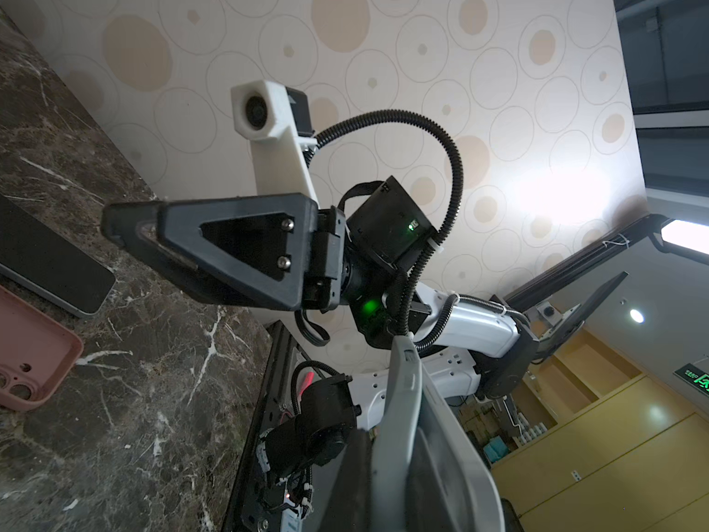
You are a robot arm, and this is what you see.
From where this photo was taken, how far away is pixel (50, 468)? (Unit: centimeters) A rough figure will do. 26 centimeters
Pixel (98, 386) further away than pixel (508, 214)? nope
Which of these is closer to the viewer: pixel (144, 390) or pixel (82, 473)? pixel (82, 473)
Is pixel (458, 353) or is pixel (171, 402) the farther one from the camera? pixel (458, 353)
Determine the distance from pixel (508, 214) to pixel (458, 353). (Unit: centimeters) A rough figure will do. 40 centimeters
